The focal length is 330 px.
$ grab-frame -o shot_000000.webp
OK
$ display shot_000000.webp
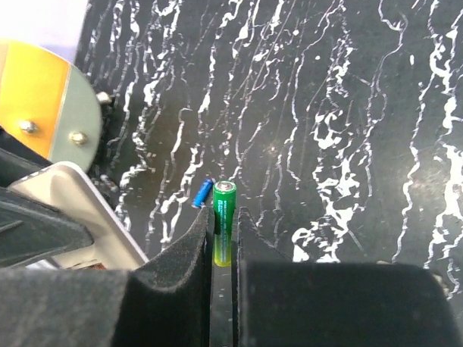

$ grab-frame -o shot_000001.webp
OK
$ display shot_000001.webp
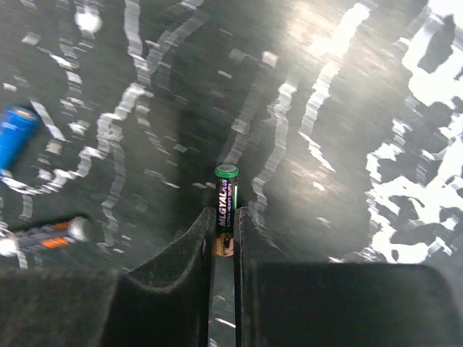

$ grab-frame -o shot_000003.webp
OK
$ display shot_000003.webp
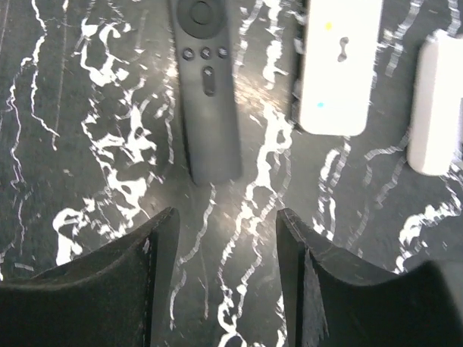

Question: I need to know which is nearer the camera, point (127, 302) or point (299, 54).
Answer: Point (127, 302).

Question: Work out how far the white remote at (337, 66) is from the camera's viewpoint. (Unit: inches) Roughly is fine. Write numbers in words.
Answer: Nine inches.

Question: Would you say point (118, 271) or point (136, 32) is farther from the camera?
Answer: Point (136, 32).

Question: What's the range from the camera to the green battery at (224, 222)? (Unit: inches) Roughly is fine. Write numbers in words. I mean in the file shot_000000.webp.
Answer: Five inches.

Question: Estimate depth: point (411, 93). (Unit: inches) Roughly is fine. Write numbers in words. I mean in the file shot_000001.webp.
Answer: Five inches.

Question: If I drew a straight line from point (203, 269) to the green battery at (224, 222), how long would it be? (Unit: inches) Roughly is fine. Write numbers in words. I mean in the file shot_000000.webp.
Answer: Two inches.

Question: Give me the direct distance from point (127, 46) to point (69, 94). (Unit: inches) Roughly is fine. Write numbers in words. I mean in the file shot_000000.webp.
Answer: Six inches.

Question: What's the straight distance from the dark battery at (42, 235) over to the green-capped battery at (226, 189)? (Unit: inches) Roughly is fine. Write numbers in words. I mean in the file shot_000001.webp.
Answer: Three inches.

